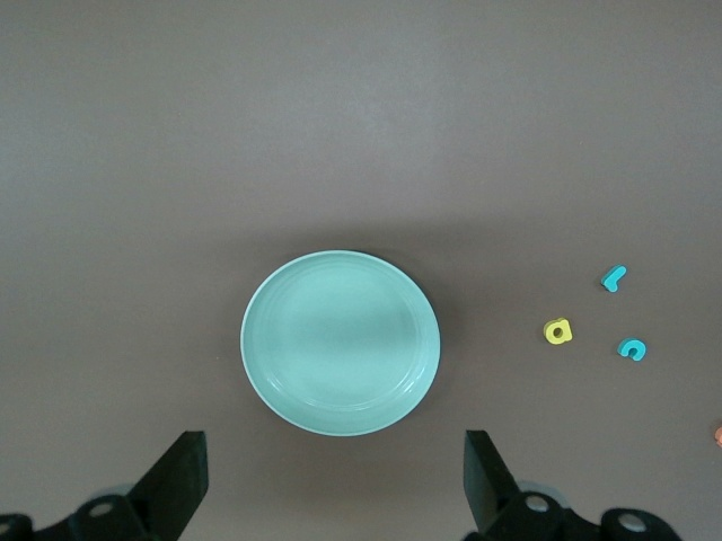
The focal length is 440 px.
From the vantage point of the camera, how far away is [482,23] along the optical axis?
38.1cm

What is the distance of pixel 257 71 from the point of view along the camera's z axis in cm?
39.5

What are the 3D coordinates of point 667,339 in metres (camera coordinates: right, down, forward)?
(0.314, 0.067, 0.449)

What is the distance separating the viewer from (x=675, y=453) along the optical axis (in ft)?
1.58

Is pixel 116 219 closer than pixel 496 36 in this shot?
No

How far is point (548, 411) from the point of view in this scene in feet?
1.55

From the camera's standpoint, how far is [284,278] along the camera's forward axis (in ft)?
1.41

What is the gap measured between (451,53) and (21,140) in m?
0.41

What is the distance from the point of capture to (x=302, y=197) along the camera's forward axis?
16.61 inches

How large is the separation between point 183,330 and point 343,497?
263 mm

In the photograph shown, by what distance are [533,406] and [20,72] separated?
60.0cm

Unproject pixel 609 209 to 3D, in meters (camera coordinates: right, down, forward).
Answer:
(0.237, -0.064, 0.419)

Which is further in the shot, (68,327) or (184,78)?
(68,327)

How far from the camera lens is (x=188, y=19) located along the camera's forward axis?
38.5 centimetres

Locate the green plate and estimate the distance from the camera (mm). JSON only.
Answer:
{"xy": [339, 342], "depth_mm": 454}

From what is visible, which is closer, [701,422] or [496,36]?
[496,36]

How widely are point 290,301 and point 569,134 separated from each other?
1.019 ft

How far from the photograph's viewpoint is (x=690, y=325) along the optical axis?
17.52 inches
